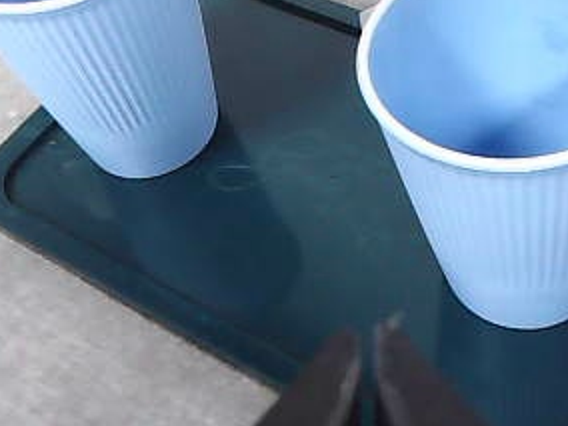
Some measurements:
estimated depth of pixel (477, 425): 9.5 centimeters
